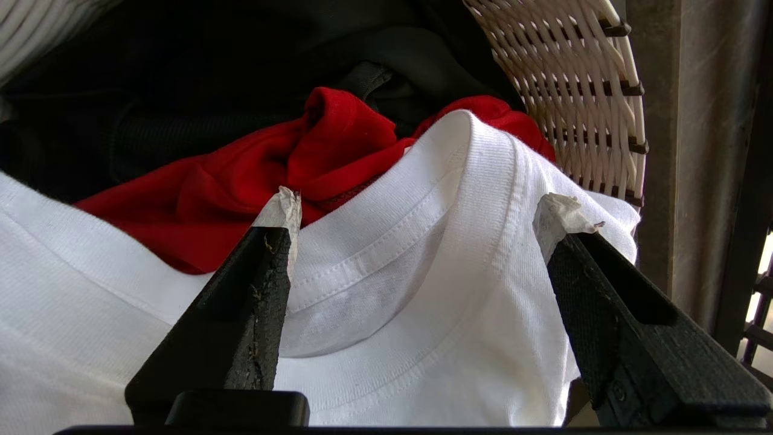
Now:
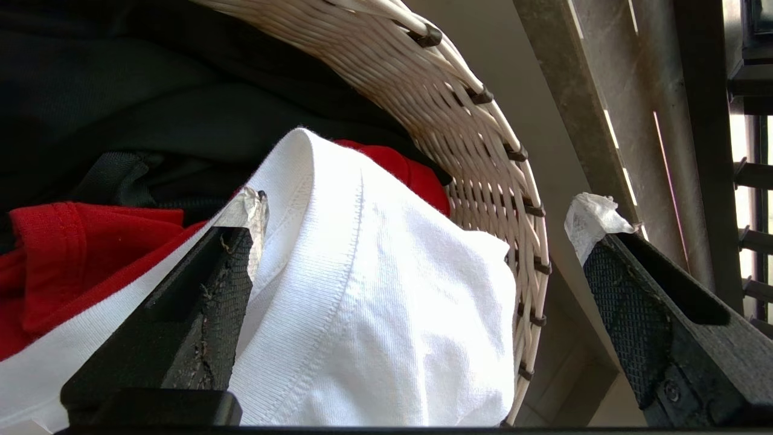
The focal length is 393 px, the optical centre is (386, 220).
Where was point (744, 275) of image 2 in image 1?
[749, 317]
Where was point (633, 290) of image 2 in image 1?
on the gripper
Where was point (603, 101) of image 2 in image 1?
[679, 127]
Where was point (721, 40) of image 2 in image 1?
out of view
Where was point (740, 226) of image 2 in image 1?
[761, 269]
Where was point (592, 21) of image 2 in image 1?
[697, 51]
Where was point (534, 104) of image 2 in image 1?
hidden
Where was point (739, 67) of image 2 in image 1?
out of view
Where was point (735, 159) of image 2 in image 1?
out of view
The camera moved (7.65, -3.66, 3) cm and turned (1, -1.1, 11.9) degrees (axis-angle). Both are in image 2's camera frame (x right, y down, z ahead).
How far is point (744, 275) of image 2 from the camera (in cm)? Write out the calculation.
Match in image 1: (749, 317)
Lens distortion: small
Without the rotation = (749, 317) rotated by (-1, 1.1, -11.9) degrees = (778, 247)
Parallax in x = 778 - 744 = 34 px
Pixels from centre = 778 - 386 = 392 px
Depth = (focal length × move right - pixels from centre × move ahead) / parallax = (393 × 7.65 - 392 × 3) / 34 = (3006.45 - 1176) / 34 = 1830.45 / 34 = 53.8 cm
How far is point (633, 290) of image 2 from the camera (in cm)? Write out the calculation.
Match in image 1: it moves with the camera, so can't triangulate
Estimated depth ≈ 8.3 cm
